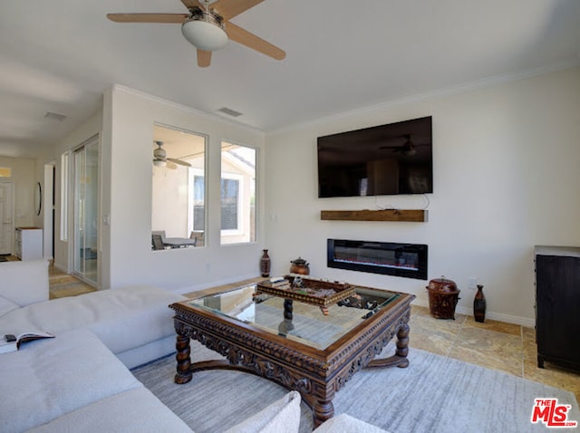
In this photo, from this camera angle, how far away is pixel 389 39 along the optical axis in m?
2.50

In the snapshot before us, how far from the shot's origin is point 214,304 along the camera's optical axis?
1993mm

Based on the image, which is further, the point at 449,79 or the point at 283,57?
the point at 449,79

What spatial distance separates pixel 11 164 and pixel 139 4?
26.9ft

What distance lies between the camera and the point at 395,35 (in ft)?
8.04

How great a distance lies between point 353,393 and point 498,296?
229 cm

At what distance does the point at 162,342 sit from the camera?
2197 millimetres

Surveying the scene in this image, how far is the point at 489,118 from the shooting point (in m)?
3.20

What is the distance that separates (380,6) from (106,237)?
3587 millimetres

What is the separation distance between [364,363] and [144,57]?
10.3 feet

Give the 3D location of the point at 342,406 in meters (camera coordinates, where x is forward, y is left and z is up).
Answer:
(1.71, -0.30, -1.11)

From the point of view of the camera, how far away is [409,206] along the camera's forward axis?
373 centimetres

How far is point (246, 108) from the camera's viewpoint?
4.06 meters

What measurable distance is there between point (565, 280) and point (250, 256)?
13.0ft

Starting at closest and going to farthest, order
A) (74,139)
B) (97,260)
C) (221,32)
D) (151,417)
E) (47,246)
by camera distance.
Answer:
(151,417) < (221,32) < (97,260) < (74,139) < (47,246)

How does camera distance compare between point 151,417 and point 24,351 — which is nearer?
point 151,417

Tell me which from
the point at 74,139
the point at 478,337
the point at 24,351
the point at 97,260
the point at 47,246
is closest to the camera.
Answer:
the point at 24,351

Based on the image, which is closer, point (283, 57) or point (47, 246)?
point (283, 57)

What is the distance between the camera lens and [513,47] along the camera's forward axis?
2.60 m

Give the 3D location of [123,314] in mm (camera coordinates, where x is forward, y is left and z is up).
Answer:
(1967, 1119, -662)

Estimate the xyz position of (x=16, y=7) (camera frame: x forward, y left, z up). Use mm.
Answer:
(2119, 1981, 1515)

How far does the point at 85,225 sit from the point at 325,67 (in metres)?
4.38

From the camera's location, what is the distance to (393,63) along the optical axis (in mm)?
2904
